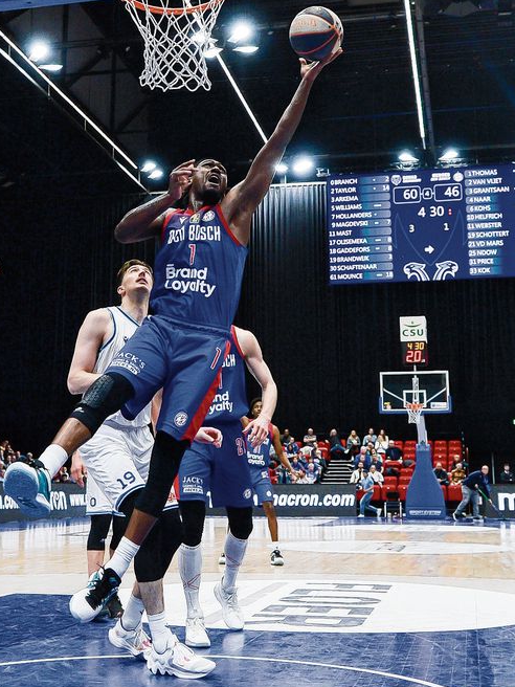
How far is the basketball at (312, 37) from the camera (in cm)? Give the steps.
Edge pixels: (316, 5), (316, 62)
Real size ≈ 25.4 cm
Size in the image = 62 − 5 = 57 px
Focal length ≈ 860 px
Distance from the camera = focal length × real size ÷ size in the image = 860 × 25.4 ÷ 57 = 383.2 cm
